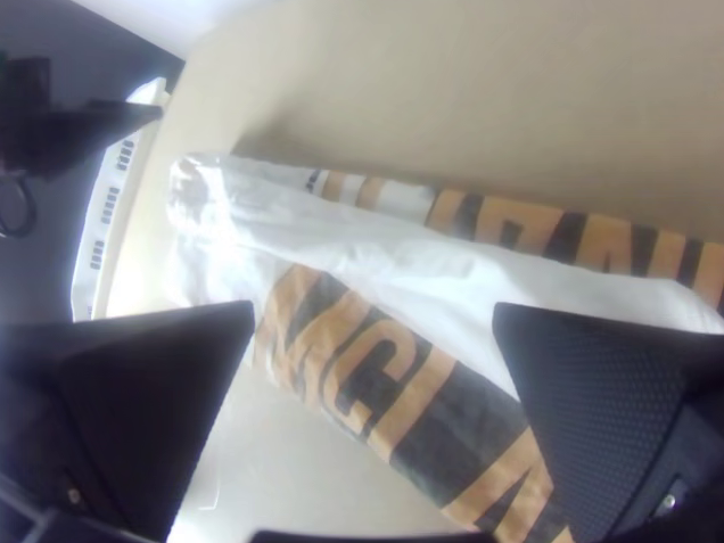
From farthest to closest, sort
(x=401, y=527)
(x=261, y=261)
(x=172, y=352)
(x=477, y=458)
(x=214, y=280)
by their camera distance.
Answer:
1. (x=214, y=280)
2. (x=261, y=261)
3. (x=401, y=527)
4. (x=477, y=458)
5. (x=172, y=352)

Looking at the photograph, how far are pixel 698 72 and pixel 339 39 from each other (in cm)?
30.1

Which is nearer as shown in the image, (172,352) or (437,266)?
(172,352)

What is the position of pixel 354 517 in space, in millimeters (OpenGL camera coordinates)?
(-7, -168, -227)

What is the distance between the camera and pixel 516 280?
0.148 metres

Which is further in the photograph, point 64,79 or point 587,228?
point 64,79

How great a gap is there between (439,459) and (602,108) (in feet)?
0.677

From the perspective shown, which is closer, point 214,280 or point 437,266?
point 437,266

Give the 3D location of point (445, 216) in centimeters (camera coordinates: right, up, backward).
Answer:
(4.7, 3.0, -21.7)

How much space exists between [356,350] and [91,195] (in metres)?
0.976

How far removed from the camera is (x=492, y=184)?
211 millimetres

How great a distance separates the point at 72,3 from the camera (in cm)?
91.9

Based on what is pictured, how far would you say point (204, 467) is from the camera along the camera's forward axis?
1.082 ft

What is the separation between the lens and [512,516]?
154 millimetres

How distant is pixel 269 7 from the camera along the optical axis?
1.391ft

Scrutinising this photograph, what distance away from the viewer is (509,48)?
0.213 meters

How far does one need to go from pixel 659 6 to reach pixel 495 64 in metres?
0.125

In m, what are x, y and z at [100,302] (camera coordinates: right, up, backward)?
(-0.456, -0.071, -0.576)

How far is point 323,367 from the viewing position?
22.6cm

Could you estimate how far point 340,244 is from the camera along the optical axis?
21.9 centimetres

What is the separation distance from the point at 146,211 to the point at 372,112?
1.363 feet

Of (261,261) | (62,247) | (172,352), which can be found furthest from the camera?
(62,247)

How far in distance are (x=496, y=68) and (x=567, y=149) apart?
77mm
